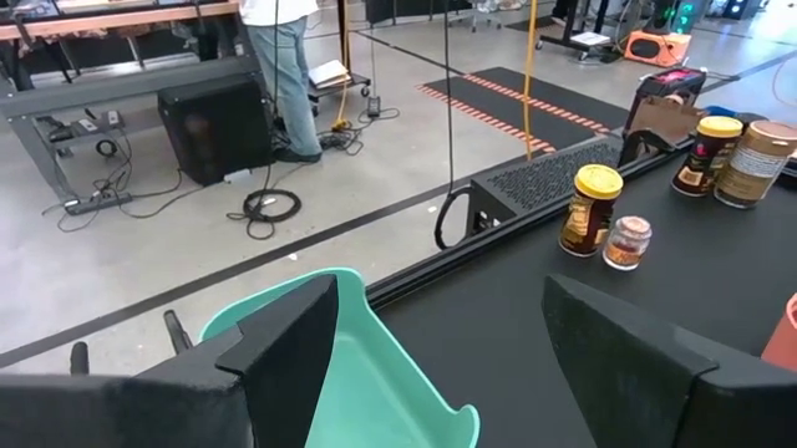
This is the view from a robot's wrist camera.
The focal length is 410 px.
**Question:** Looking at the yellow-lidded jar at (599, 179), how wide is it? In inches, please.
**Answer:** 1.9in.

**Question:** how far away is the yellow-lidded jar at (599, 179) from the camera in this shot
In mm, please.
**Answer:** 455mm.

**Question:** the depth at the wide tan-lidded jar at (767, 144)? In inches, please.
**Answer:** 20.8in.

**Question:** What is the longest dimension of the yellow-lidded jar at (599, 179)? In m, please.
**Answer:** 0.111m.

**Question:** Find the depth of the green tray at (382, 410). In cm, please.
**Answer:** 35.1cm.

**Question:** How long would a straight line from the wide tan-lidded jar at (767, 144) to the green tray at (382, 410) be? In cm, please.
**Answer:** 59.6cm.

